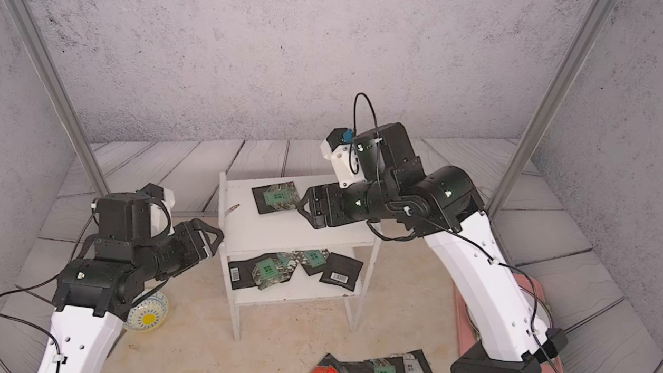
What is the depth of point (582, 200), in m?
0.906
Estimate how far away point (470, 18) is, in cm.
85.6
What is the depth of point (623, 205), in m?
0.794
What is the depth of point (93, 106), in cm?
100.2
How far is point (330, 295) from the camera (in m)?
0.854
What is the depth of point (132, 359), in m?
0.939
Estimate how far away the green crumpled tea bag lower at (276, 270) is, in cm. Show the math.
Opposite edges: (255, 279), (298, 260)
Real size ≈ 10.8 cm
Apparent size = √((298 - 255)² + (279 - 260)²) = 47 px
Focal length ≈ 400 px
Distance = focal length × real size / apparent size = 400 × 10.8 / 47 = 91.9 cm
